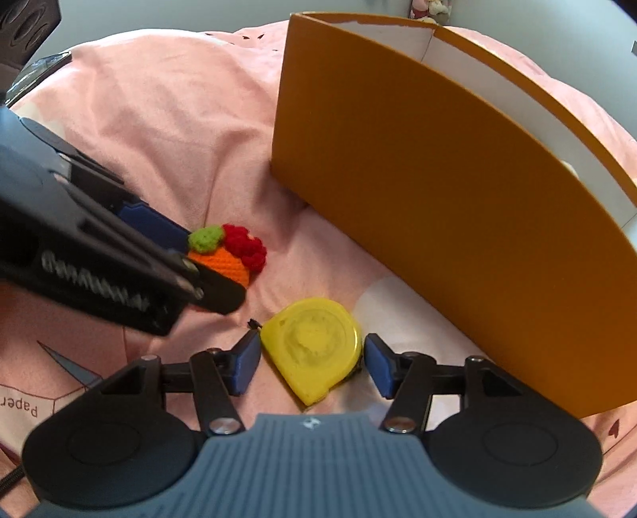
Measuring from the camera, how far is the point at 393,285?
0.17 metres

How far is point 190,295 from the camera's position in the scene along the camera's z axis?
8.8 centimetres

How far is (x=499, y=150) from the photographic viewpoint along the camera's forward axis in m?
0.09

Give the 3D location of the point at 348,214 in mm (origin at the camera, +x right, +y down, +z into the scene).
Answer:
(21, -31, 170)

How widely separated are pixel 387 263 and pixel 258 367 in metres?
0.09

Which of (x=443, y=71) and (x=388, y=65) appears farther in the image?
(x=443, y=71)

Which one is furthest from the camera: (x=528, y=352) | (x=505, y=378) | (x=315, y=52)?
(x=528, y=352)

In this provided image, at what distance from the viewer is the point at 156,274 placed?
0.08m

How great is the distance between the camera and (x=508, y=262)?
0.384ft

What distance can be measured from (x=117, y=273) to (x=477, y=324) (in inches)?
6.74

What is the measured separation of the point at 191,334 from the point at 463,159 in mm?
159

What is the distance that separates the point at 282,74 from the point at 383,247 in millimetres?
111

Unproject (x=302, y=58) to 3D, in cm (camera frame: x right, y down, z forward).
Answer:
(-0.5, -10.1, 11.8)

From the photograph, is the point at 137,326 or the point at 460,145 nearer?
the point at 137,326

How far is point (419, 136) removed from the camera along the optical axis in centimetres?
11.2

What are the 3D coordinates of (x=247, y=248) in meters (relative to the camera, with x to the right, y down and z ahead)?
(-0.035, -0.012, 0.160)

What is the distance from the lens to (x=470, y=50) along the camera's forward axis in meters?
0.20

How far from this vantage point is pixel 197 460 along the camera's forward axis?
0.04m

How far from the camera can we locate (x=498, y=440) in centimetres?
4.4

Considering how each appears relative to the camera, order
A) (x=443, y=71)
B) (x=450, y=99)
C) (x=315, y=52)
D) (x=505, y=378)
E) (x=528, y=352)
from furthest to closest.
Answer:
(x=443, y=71) > (x=528, y=352) > (x=315, y=52) > (x=450, y=99) > (x=505, y=378)

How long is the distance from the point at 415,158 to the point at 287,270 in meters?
0.10

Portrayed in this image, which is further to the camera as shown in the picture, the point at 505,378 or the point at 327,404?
the point at 327,404

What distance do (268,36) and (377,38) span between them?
0.37m
